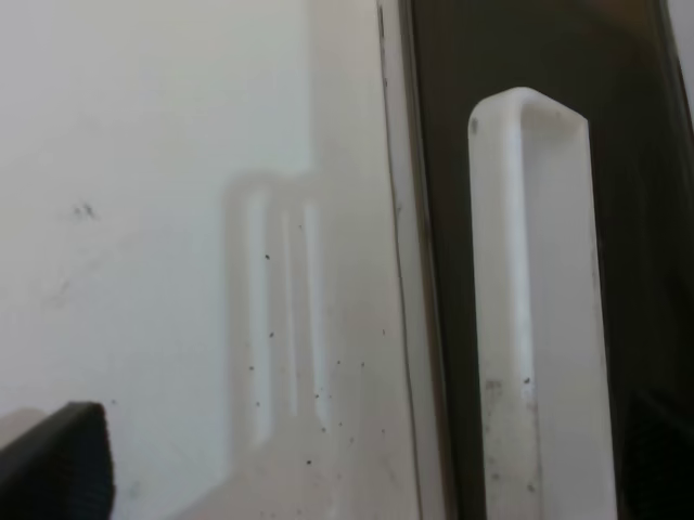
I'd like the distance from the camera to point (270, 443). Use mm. 154 mm.
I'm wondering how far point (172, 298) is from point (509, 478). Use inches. 3.0 in.
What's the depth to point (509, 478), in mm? 119 mm.
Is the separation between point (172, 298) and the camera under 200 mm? Yes.
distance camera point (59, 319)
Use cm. 12.8 cm.
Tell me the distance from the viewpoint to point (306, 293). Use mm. 166 mm.
